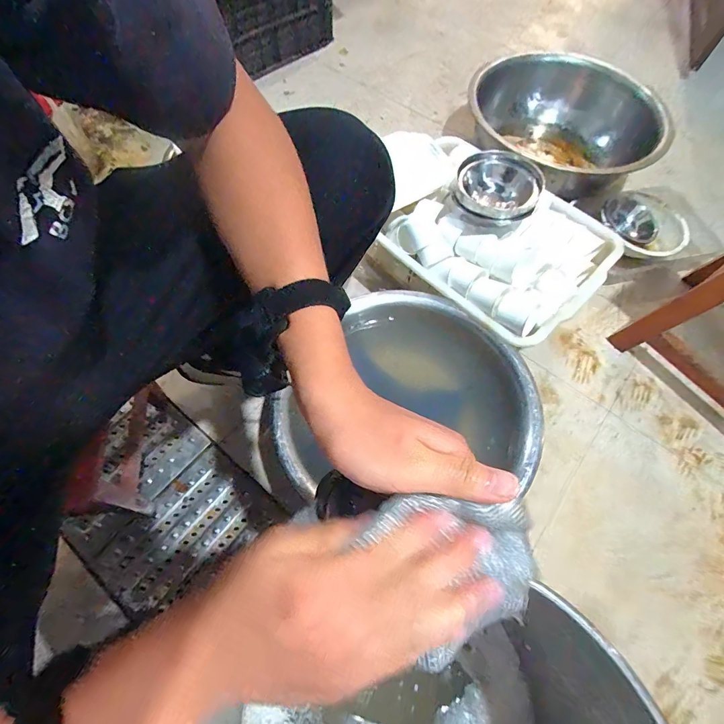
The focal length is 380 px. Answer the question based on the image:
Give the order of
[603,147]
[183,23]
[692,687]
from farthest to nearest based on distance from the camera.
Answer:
[603,147], [692,687], [183,23]

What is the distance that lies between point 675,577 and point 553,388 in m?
0.405

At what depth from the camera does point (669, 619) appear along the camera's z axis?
2.204 feet

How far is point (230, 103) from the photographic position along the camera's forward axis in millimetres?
267

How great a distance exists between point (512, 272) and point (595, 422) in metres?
0.393

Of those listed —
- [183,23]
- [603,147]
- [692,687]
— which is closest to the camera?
[183,23]

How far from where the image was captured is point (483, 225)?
795mm

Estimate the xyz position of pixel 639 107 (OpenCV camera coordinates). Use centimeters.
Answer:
(84.9, -77.9, 115.8)

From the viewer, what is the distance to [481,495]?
8.18 inches

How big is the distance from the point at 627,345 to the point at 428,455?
0.918 m

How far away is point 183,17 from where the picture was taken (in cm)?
23.5

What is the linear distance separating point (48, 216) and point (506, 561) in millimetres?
347

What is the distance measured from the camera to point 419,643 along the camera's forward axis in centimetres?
20.5

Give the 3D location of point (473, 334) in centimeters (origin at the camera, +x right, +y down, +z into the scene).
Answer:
(22.0, -5.4, 74.5)

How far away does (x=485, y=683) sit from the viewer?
53.3 cm

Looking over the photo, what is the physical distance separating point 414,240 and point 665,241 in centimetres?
75.1

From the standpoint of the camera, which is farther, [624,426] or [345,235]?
[624,426]

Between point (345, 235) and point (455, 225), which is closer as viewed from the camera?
point (345, 235)

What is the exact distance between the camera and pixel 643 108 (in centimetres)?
115.2

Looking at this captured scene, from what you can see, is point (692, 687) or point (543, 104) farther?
point (543, 104)

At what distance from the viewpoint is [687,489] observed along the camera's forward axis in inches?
30.67

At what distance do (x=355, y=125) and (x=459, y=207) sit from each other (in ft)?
1.604

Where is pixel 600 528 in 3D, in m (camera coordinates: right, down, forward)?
(0.464, 0.325, 0.736)
